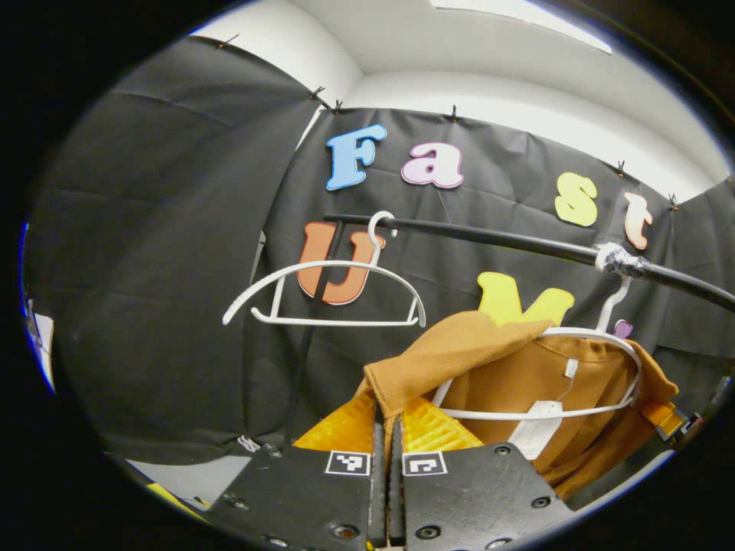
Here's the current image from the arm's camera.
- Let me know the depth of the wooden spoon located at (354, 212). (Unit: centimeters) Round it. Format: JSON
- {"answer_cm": null}
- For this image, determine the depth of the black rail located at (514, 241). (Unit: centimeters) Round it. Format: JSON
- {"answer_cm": 20}
